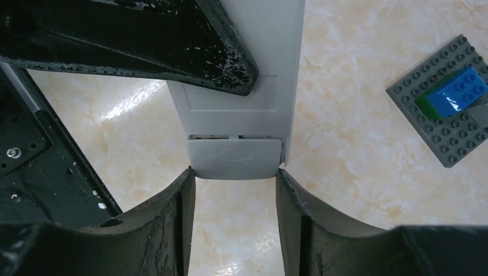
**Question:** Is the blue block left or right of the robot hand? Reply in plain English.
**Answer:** Compared with the jaws, the blue block is off to the right.

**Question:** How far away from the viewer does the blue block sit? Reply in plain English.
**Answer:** The distance from the camera to the blue block is 11.0 inches.

